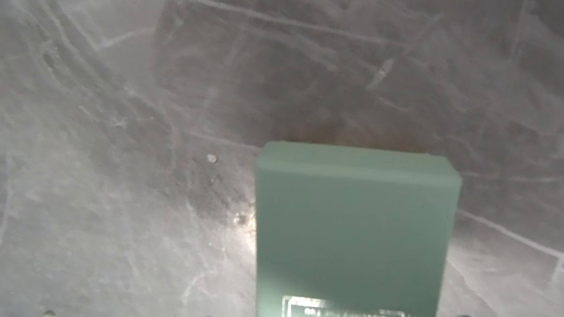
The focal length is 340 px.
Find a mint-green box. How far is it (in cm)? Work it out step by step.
Location: (350, 248)
Opposite edges: (255, 279), (439, 297)
Size in pixels = sqrt((439 - 255)**2 + (297 - 279)**2) = 185 px
Real size ~ 4.9 cm
Depth = focal length * real size / size in pixels = 340 * 4.9 / 185 = 9.0 cm
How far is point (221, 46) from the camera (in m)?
0.104
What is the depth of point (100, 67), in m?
0.107
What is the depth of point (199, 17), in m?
0.102
